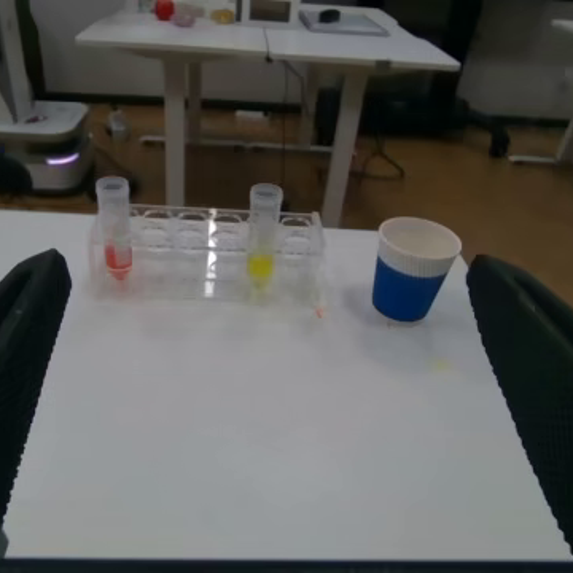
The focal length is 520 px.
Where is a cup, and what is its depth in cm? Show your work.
Pixel: (419, 245)
Edge pixels: (411, 320), (422, 220)
Span in pixels = sqrt((422 - 411)**2 + (320 - 220)**2) = 101 px
Actual span ~ 10.3 cm
Distance from the camera = focal length * actual span / span in pixels = 520 * 10.3 / 101 = 53.0 cm
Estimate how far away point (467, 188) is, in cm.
256.0
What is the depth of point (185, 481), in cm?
38.2
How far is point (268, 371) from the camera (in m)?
0.475
